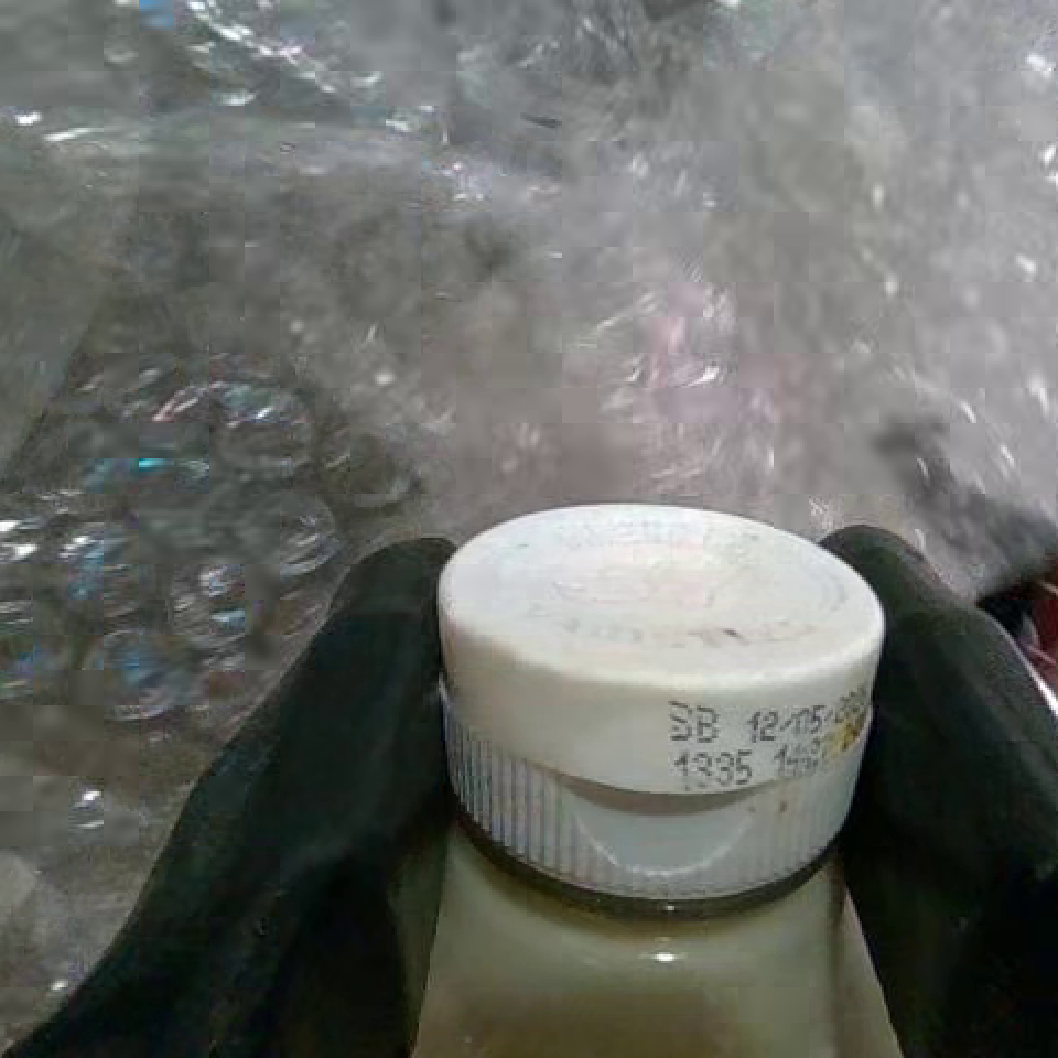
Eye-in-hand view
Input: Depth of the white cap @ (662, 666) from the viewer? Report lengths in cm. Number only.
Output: 6.0
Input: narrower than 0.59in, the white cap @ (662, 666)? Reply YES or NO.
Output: NO
